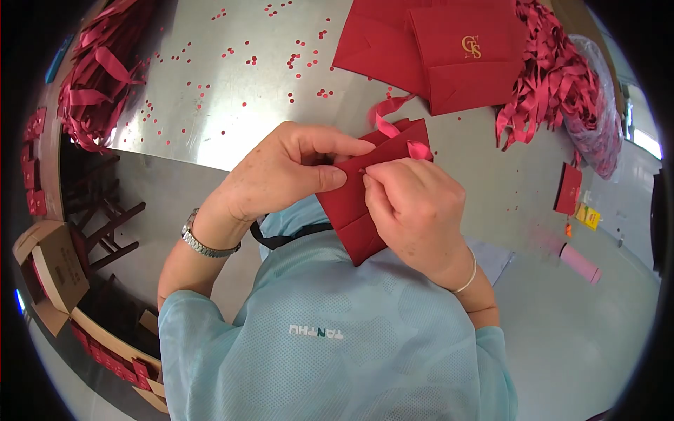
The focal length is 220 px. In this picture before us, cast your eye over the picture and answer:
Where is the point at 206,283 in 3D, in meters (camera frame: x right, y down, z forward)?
(-0.157, 0.072, 0.210)

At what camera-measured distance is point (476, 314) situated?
0.235 metres

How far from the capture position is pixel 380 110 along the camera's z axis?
0.685 ft

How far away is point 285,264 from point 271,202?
5.45 inches

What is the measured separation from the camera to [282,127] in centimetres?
15.1

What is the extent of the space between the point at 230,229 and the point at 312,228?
157 mm

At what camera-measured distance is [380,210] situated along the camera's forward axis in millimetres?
179

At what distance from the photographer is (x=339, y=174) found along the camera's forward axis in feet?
0.592

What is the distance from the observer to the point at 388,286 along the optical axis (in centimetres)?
20.4

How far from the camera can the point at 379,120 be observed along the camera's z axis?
0.210 meters

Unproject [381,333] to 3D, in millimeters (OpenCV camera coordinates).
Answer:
(36, 99, 169)

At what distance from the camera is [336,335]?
158 mm

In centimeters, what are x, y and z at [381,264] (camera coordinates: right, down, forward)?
(4.6, 4.8, 23.4)

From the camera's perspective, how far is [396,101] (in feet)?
0.693
